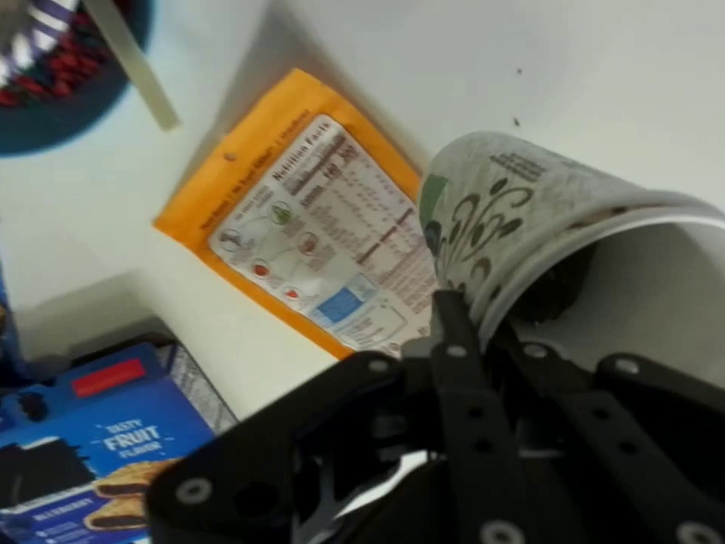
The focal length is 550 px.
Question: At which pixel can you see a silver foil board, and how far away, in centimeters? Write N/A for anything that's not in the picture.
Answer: N/A

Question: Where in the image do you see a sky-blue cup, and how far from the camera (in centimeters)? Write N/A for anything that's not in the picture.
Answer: N/A

